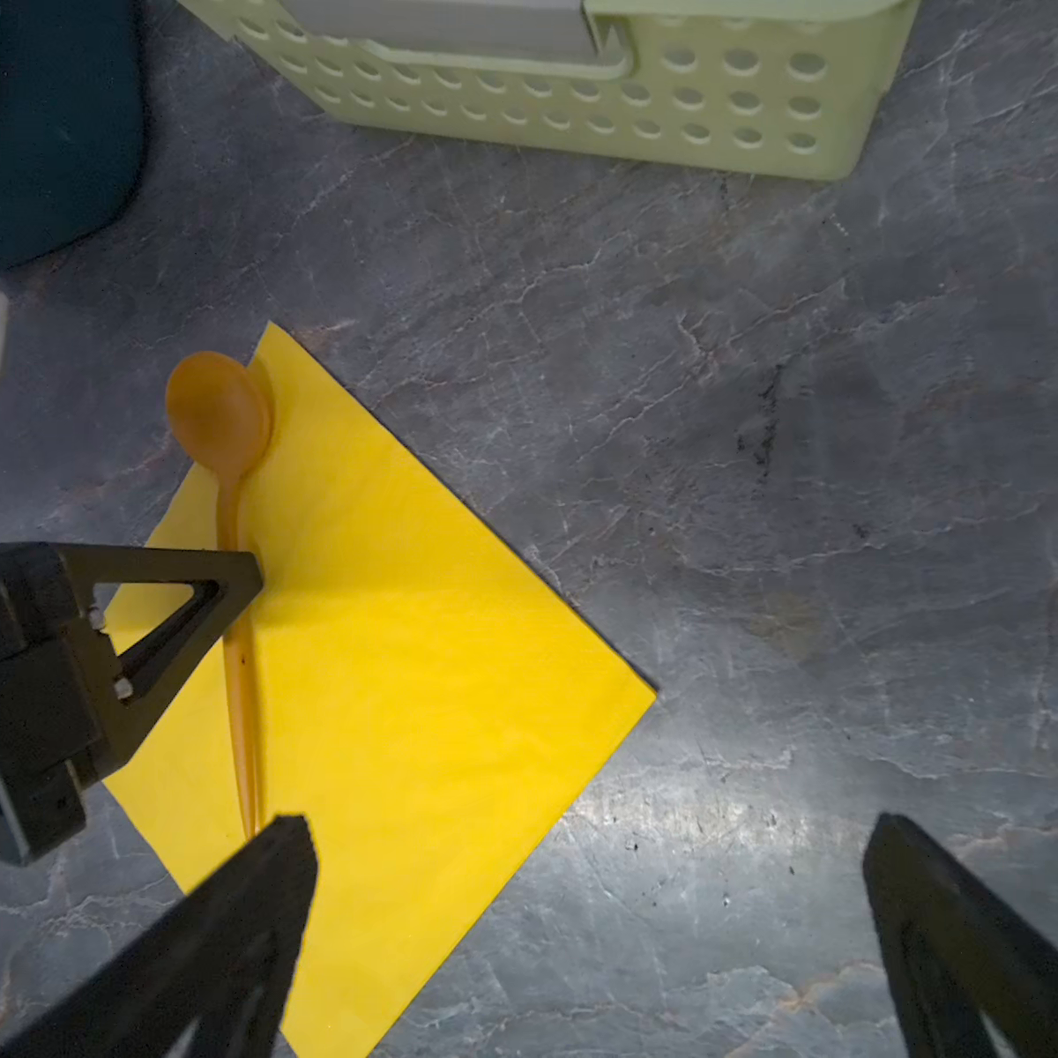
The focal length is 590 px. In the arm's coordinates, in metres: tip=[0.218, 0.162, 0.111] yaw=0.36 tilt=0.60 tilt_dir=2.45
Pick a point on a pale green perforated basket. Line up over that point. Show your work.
Pale green perforated basket: pixel (717, 85)
Spot straight below the gripper: (682, 692)
Gap right in the image ~ 0.019 m
Gap up in the image ~ 0.146 m
Image right, in the arm's axes = (cos(yaw), sin(yaw)) = (cos(0.36), sin(0.36)) = (0.936, 0.352)
Image up, in the arm's axes = (-sin(yaw), cos(yaw)) = (-0.352, 0.936)
Move = gap right * image right + gap up * image up = 0.019 * (0.936, 0.352) + 0.146 * (-0.352, 0.936) = (-0.034, 0.143) m
Target = tip + move = (0.218, 0.162) + (-0.034, 0.143) = (0.184, 0.305) m
Distance to move = sqrt((-0.034)**2 + 0.143**2) = 0.147 m
Already lined up (within 0.02 m)? 0.147 >= 0.02, so no
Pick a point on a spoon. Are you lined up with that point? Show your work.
Spoon: pixel (218, 402)
Spot straight below the gripper: (682, 692)
Gap right in the image ~ -0.179 m
Gap up in the image ~ 0.096 m
Image right, in the arm's axes = (cos(yaw), sin(yaw)) = (cos(0.36), sin(0.36)) = (0.936, 0.352)
Image up, in the arm's axes = (-sin(yaw), cos(yaw)) = (-0.352, 0.936)
Move = gap right * image right + gap up * image up = -0.179 * (0.936, 0.352) + 0.096 * (-0.352, 0.936) = (-0.201, 0.027) m
Target = tip + move = (0.218, 0.162) + (-0.201, 0.027) = (0.017, 0.189) m
Distance to move = sqrt((-0.201)**2 + 0.027**2) = 0.203 m
Lined up (within 0.02 m)? 0.203 >= 0.02, so no
